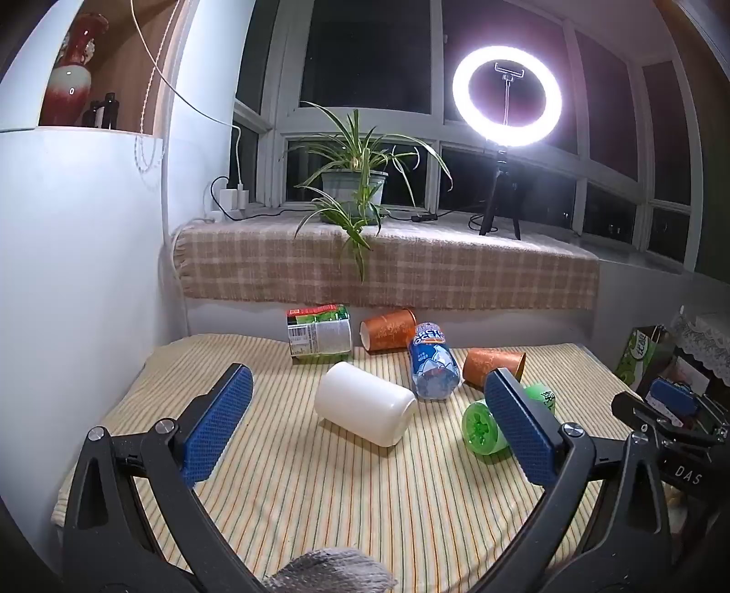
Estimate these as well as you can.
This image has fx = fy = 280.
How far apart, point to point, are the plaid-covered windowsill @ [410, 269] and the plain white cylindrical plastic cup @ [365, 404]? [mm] About 271 mm
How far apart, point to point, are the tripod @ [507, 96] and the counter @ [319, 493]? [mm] About 754 mm
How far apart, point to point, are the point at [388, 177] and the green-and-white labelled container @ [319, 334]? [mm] About 963 mm
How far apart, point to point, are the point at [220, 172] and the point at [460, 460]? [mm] About 790 mm
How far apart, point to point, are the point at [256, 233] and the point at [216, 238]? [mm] About 80 mm
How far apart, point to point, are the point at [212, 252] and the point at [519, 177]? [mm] About 1337 mm
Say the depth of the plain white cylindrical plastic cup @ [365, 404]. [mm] About 264 mm
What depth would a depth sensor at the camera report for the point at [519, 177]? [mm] About 1155 mm
